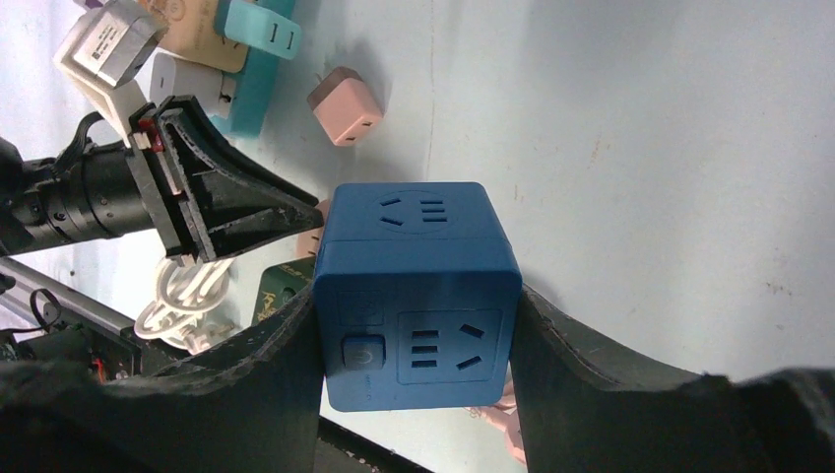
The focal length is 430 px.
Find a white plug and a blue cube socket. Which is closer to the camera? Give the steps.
White plug: at (181, 78), depth ≈ 31.9 cm
Blue cube socket: at (418, 278), depth ≈ 11.4 cm
Compare the depths: 11.4 < 31.9
Closer to the camera: blue cube socket
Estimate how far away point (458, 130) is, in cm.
30.1
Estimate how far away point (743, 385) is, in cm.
4.0
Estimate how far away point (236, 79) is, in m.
0.344
